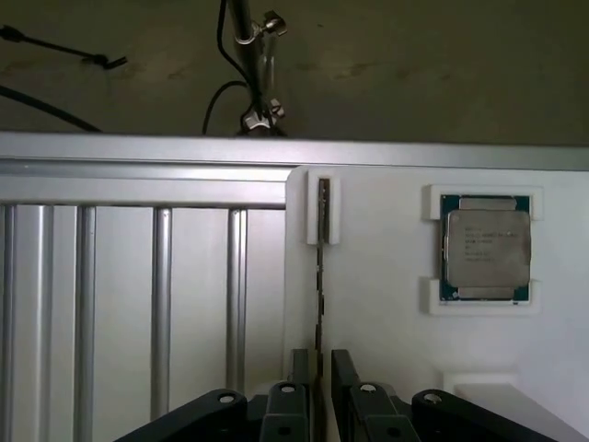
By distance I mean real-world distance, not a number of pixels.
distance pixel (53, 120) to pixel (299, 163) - 111.2 cm
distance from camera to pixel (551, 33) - 110.2 cm
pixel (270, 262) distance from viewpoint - 19.2 cm
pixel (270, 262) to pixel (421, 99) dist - 103.8 cm
